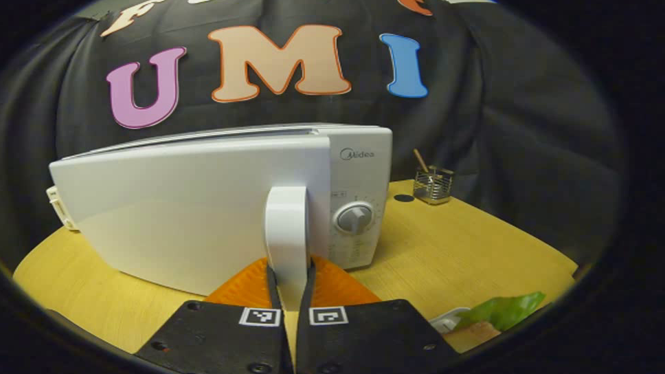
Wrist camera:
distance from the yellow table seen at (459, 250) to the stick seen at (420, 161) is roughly 33.1 cm
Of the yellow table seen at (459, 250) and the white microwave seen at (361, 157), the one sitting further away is the yellow table.
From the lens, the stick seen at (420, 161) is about 59.0 cm away.
